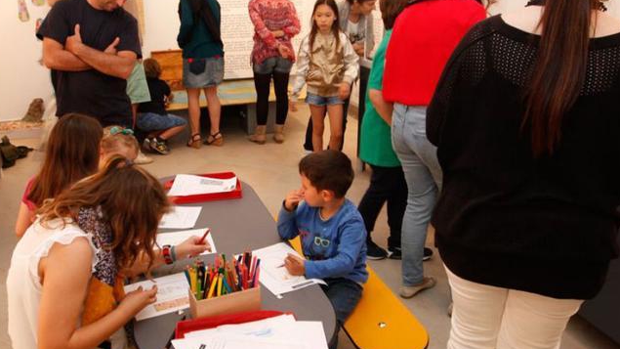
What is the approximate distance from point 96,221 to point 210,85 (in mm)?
3939

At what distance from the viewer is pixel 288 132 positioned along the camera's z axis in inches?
234

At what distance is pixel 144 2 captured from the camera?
6479mm

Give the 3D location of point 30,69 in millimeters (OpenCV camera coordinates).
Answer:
(-3100, -1161, 6117)

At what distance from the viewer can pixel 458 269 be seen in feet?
5.42

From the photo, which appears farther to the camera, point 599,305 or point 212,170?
point 212,170

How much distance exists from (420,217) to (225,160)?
8.54 feet

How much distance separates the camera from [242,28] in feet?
22.4

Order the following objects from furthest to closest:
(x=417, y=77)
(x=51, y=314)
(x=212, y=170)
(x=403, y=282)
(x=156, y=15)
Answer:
1. (x=156, y=15)
2. (x=212, y=170)
3. (x=403, y=282)
4. (x=417, y=77)
5. (x=51, y=314)

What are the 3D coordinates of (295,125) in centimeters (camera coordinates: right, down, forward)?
(-17, -52, 619)

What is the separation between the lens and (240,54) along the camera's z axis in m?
6.90

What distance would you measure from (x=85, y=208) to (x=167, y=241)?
0.65m

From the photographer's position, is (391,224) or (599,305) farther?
(391,224)

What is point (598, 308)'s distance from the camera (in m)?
2.60

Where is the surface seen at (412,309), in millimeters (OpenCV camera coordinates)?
(487, 656, 2899)

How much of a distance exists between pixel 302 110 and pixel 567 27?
18.0 feet

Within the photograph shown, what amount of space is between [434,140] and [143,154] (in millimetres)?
3947

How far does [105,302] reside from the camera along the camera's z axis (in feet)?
5.04

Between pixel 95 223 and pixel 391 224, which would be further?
pixel 391 224

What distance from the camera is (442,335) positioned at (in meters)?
2.72

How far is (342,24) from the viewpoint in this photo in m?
5.19

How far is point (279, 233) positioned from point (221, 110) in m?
4.04

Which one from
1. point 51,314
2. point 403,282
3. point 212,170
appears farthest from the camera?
point 212,170
